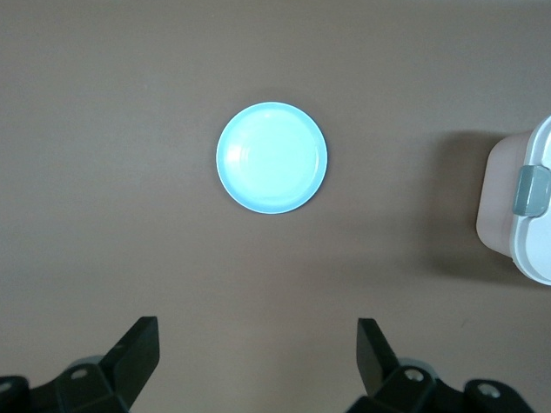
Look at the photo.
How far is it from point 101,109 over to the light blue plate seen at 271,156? Approx. 0.307 m
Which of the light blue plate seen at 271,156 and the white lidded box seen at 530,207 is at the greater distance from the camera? The light blue plate
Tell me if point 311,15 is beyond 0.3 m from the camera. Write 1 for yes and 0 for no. 1
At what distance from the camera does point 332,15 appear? Approx. 0.562 m
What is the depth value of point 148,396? Approx. 0.630 m
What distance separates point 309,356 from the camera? Approx. 0.613 m
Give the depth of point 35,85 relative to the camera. Approx. 0.587 m
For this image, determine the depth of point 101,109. Approx. 0.587 m
